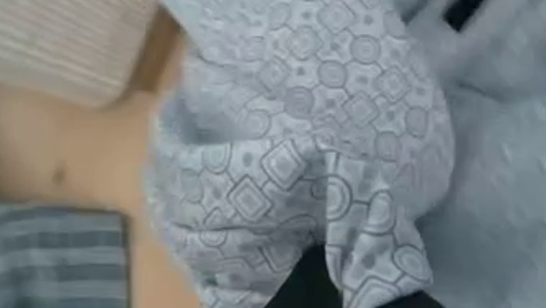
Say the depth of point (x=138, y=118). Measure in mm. 274
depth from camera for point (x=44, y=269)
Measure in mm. 264
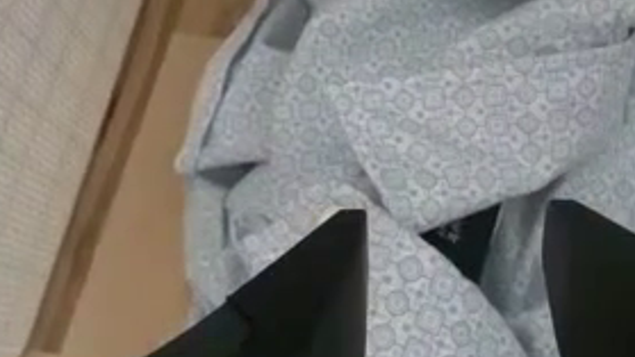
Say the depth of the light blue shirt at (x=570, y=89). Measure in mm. 250
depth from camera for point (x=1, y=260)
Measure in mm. 314
